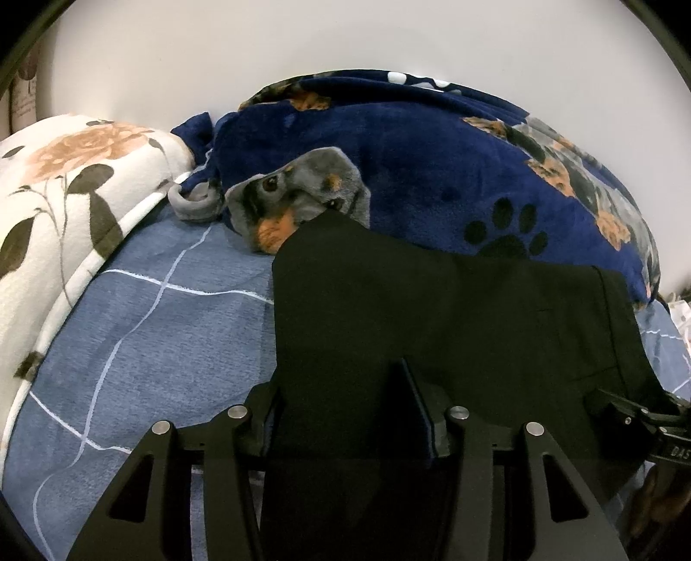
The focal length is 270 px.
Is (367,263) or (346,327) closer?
(346,327)

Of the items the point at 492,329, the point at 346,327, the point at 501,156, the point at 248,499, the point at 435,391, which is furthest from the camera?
the point at 501,156

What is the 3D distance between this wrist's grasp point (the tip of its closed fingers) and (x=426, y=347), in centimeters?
4.2

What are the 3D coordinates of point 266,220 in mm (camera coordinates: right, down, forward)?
(-58, -52, 182)

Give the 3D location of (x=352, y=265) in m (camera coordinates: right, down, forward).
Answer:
(0.003, -0.014, 0.139)

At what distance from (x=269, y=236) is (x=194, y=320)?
8.0 centimetres

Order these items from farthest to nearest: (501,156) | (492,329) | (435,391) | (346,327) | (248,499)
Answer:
(501,156) > (492,329) > (346,327) > (435,391) > (248,499)

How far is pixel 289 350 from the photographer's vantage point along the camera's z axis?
0.109 metres

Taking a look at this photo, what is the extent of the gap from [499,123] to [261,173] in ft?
0.714

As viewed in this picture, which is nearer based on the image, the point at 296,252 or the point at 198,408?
the point at 198,408

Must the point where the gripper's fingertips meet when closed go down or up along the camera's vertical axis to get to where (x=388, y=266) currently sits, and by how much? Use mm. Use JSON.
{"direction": "up", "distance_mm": 49}

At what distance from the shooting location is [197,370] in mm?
119

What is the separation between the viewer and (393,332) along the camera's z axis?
12.6cm

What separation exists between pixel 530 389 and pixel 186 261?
0.249 meters

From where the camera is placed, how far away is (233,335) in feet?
0.461

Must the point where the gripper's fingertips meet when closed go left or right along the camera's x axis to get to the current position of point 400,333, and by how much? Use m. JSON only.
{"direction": "right", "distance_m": 0.027}

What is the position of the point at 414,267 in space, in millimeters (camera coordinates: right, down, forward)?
(42, -15, 158)

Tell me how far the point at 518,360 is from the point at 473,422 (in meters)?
0.086

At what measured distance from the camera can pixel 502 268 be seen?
169 millimetres

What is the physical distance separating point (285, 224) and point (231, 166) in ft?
0.328

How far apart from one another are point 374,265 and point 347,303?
0.033 meters

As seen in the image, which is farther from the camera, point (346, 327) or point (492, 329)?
point (492, 329)

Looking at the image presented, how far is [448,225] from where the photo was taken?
173 millimetres

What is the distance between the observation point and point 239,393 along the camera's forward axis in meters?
0.114

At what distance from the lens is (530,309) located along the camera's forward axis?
15.1 centimetres

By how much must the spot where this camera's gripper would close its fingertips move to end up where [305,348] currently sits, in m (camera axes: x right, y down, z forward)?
(-0.017, -0.011, -0.021)

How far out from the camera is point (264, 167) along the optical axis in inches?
7.67
